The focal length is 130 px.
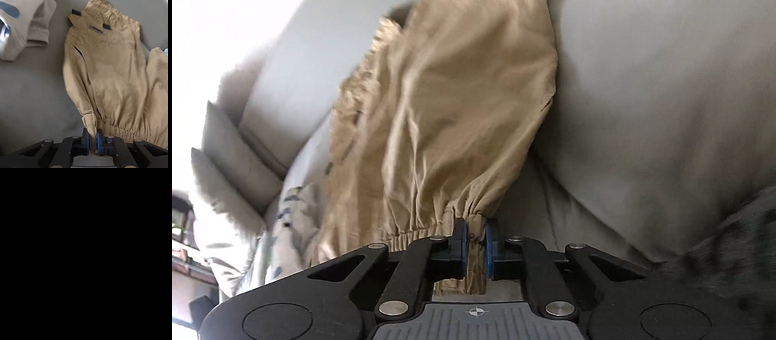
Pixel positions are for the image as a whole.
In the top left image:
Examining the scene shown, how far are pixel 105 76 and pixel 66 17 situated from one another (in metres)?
0.177

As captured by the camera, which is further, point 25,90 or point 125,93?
point 125,93

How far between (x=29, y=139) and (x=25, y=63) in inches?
4.05

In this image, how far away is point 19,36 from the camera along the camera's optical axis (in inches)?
5.37

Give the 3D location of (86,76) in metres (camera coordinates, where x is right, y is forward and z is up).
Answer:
(0.004, 0.203, 0.013)

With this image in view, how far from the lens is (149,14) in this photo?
472mm

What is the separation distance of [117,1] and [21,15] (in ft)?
1.599

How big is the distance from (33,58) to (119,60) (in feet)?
0.674

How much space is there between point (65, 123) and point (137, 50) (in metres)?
0.346

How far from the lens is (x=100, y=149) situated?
0.093m

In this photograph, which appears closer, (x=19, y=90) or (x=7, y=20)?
(x=7, y=20)

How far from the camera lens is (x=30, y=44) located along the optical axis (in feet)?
0.598

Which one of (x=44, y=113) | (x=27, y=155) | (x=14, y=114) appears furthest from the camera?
(x=44, y=113)

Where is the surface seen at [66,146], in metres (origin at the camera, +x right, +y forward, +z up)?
(-0.013, 0.080, -0.043)

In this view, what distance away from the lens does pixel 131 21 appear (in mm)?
503

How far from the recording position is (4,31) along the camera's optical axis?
0.387 feet

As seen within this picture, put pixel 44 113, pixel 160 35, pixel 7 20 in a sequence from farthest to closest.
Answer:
pixel 160 35 → pixel 44 113 → pixel 7 20

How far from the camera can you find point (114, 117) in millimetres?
192

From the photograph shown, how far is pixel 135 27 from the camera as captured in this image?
1.648ft

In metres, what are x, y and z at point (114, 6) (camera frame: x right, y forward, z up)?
(0.124, 0.481, 0.349)

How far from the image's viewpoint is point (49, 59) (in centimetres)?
20.0

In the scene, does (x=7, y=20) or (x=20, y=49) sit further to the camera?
(x=20, y=49)

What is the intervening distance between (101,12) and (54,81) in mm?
335
